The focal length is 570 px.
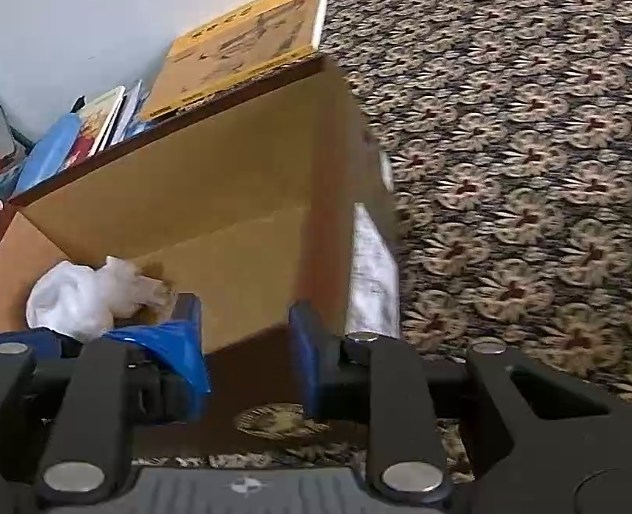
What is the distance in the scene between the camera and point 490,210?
1.163ft

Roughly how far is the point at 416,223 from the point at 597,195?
0.397ft

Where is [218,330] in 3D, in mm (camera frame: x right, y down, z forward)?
(-68, 53, 405)

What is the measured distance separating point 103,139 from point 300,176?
422mm

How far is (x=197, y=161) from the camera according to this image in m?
0.421

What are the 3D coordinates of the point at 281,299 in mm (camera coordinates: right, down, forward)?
(-23, 29, 394)

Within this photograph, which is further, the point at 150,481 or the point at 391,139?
the point at 391,139

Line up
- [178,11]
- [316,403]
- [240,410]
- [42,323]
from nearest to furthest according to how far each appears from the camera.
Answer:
1. [316,403]
2. [240,410]
3. [42,323]
4. [178,11]

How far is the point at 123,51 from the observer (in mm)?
818

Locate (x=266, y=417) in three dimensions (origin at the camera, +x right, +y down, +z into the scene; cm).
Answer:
(-2.2, 7.8, 27.1)

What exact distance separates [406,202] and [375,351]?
31.0 centimetres

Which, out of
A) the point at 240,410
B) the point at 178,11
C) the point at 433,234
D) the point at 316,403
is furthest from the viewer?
the point at 178,11

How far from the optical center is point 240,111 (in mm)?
386

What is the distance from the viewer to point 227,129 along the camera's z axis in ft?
1.308

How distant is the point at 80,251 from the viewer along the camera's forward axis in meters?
0.512

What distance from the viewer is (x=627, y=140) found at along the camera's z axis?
32.4 centimetres

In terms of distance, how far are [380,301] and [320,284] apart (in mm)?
73

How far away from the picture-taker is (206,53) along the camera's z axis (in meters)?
0.705

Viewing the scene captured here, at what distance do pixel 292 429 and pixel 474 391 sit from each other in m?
0.210

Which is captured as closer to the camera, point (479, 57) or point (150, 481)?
point (150, 481)

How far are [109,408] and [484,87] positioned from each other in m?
0.419

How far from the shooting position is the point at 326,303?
9.64 inches

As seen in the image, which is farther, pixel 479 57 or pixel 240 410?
pixel 479 57
